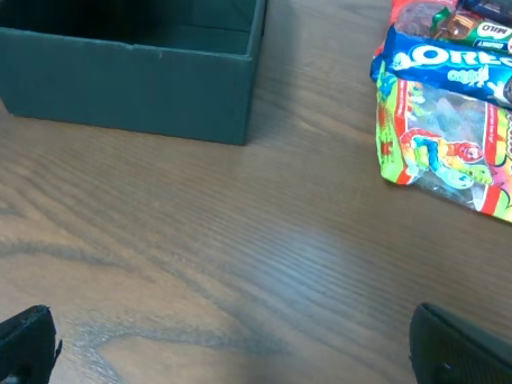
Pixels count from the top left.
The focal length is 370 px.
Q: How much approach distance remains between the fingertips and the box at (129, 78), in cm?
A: 19.7 cm.
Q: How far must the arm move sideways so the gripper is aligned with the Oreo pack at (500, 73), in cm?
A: Right by 23.1 cm.
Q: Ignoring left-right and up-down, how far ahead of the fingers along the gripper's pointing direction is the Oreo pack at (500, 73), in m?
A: 0.254 m.
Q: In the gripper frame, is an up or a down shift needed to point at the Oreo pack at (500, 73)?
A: Up.
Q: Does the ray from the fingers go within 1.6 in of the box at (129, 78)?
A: No.
